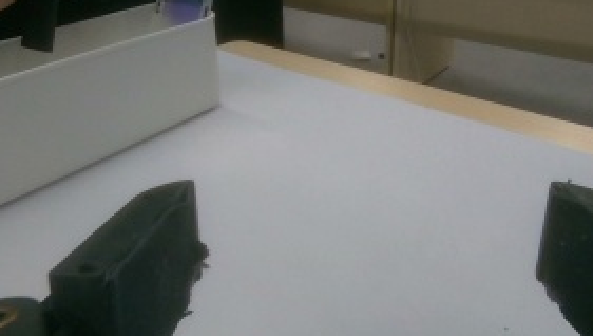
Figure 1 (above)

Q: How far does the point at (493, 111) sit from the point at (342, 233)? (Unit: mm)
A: 286
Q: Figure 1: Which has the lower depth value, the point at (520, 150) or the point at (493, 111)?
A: point at (520, 150)
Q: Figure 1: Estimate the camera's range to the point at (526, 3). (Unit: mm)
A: 1539
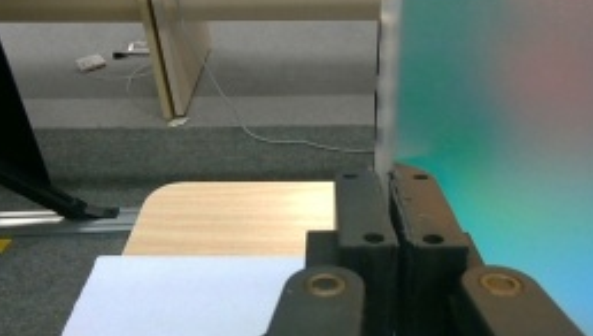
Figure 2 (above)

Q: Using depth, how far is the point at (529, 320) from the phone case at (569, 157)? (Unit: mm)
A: 91
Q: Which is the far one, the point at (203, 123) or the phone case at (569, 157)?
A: point at (203, 123)
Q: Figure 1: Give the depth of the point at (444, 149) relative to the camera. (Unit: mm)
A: 402
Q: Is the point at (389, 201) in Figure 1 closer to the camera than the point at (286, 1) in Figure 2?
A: yes
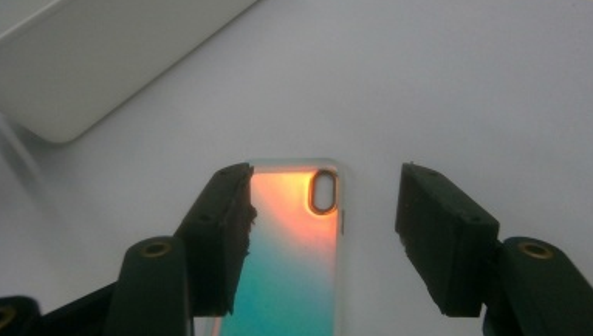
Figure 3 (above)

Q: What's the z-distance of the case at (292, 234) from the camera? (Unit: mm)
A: 216
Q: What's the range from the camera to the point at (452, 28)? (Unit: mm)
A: 282
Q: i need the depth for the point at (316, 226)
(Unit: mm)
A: 216
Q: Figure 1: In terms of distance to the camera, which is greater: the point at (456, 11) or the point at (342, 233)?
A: point at (456, 11)
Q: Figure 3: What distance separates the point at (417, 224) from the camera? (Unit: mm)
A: 88
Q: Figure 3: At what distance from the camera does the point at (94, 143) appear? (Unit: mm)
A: 273
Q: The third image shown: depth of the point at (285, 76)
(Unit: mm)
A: 281
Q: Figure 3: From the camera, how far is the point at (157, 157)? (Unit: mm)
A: 259
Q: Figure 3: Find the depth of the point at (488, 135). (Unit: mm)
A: 230
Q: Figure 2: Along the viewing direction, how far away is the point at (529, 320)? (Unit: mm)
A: 60
